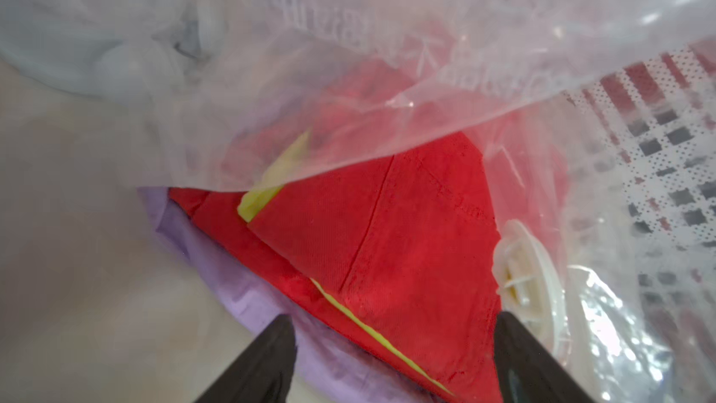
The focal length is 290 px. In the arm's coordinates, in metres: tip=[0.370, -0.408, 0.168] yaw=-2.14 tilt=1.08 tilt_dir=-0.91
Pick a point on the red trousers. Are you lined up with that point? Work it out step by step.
Red trousers: pixel (400, 222)
Spot straight below the gripper: (281, 335)
Gap right in the image ~ 0.054 m
Gap up in the image ~ 0.066 m
Image right, in the arm's axes = (cos(yaw), sin(yaw)) = (cos(-2.14), sin(-2.14)) = (-0.539, -0.842)
Image up, in the arm's axes = (-sin(yaw), cos(yaw)) = (0.842, -0.539)
Move = gap right * image right + gap up * image up = 0.054 * (-0.539, -0.842) + 0.066 * (0.842, -0.539) = (0.026, -0.081) m
Target = tip + move = (0.370, -0.408) + (0.026, -0.081) = (0.396, -0.489) m
Length of the move = sqrt(0.026**2 + (-0.081)**2) = 0.085 m
Lined up (within 0.02 m)? 0.085 >= 0.02, so no
